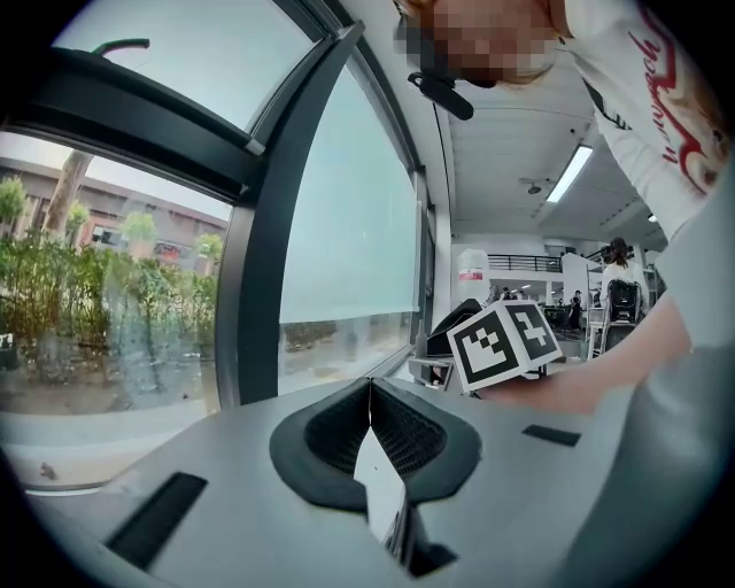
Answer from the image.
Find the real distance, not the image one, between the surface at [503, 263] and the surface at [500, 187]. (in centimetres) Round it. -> Approx. 398 centimetres
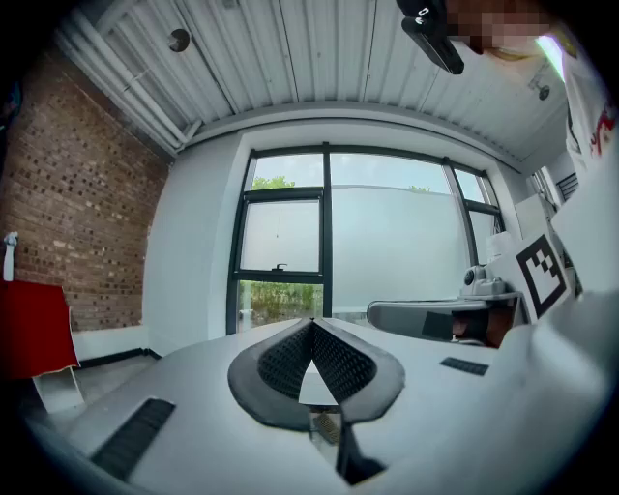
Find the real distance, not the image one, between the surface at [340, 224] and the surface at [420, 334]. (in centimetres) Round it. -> Approx. 138 centimetres
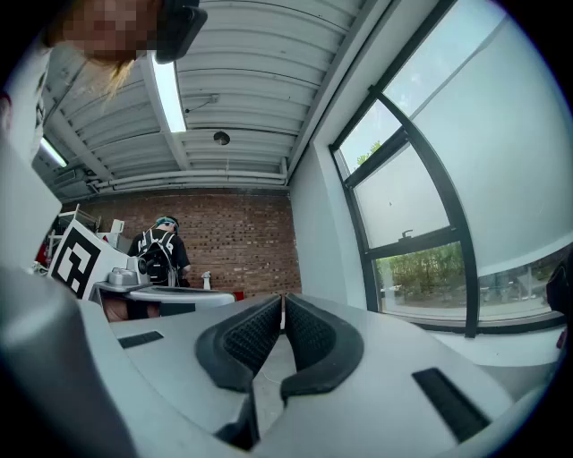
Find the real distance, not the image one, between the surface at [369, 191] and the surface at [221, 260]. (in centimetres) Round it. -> Approx. 214 centimetres
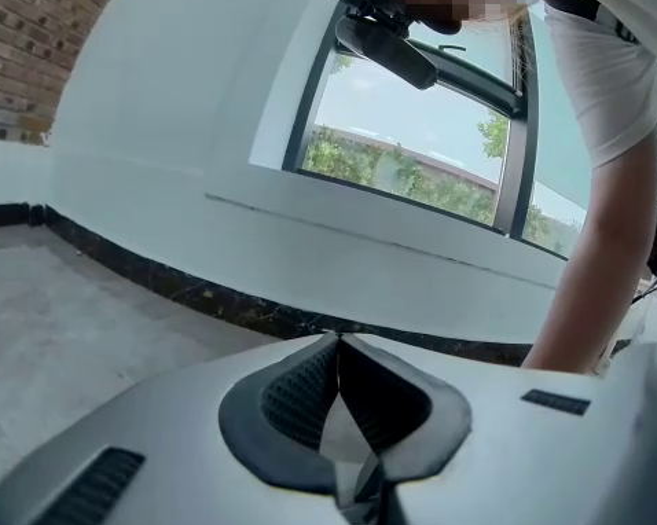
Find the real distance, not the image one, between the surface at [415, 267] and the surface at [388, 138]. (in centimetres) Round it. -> Approx. 57 centimetres
